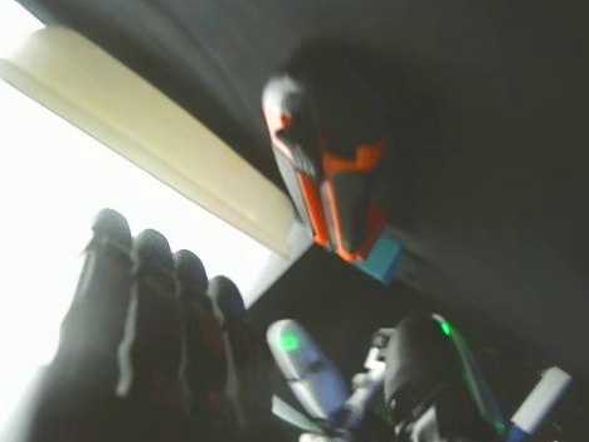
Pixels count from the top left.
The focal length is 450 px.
I want to know how far pixel [282, 145] is from the camera. No need to be exact.
113 mm or so.
Please estimate how far pixel [23, 45] lies from pixel [222, 159]. No need to be exact.
~104 mm
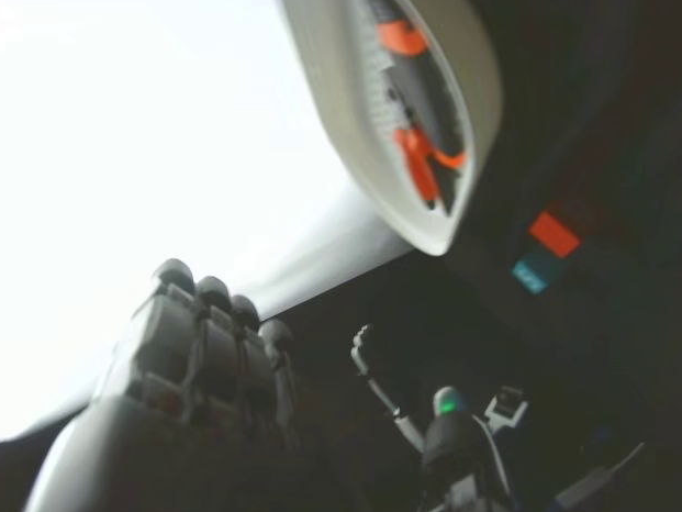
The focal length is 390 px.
I want to know how far pixel [577, 32] is from the camera. No need to be exact.
143 mm or so.
Please estimate how far pixel [466, 103] lies from pixel [540, 25]. No need to be exact.
~39 mm
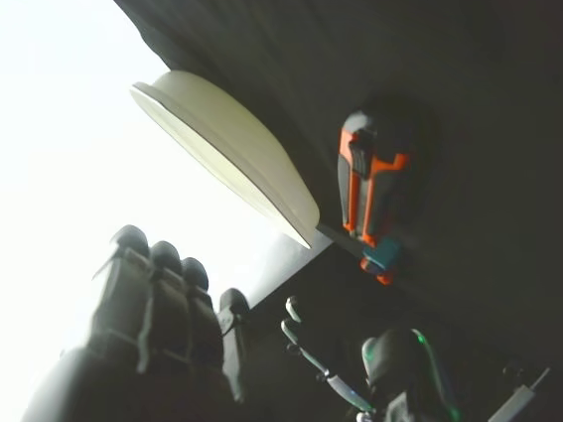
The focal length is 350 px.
I want to know how far pixel [231, 124] is from the camera. No need to be exact.
229 mm or so.
Please estimate how far pixel [197, 95] lies from pixel [285, 171]. No need to be exact.
~79 mm
